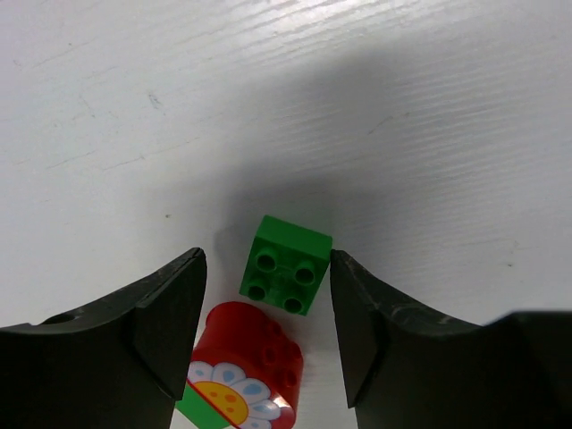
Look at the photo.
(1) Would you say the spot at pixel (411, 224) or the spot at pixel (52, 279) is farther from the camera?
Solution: The spot at pixel (52, 279).
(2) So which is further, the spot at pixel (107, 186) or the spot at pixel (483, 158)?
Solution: The spot at pixel (107, 186).
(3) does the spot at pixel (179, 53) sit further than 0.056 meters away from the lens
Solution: Yes.
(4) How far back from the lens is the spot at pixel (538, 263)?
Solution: 0.142 meters.
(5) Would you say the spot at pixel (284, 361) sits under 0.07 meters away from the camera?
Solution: No.
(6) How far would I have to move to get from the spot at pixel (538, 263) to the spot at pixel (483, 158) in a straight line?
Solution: 0.053 meters.
